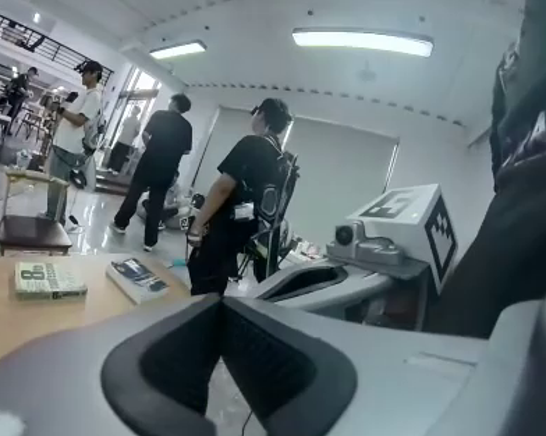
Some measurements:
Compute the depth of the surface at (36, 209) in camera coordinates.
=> ~1445 millimetres
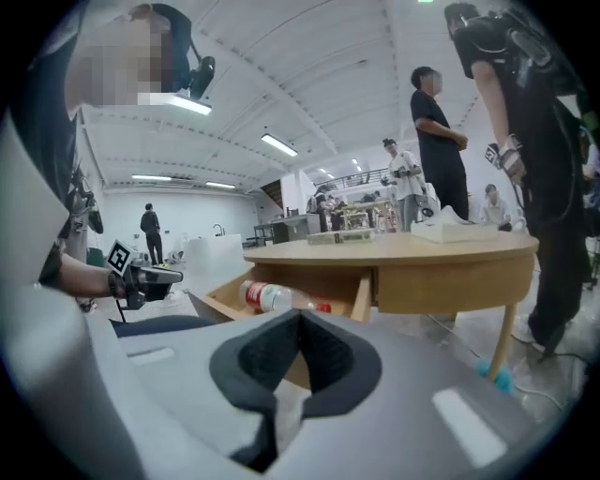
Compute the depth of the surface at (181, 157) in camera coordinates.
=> ~2907 millimetres
